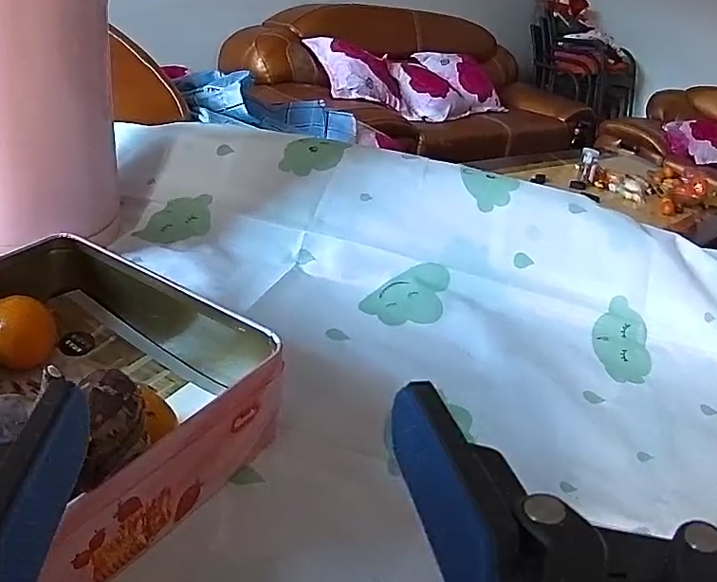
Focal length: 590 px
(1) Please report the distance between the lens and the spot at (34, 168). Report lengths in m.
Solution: About 0.309 metres.
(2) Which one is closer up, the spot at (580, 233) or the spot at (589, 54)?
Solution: The spot at (580, 233) sits closer.
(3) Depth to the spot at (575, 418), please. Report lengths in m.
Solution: Roughly 0.290 metres.
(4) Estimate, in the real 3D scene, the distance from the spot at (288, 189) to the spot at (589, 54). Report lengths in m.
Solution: Around 3.866 metres, point to point.
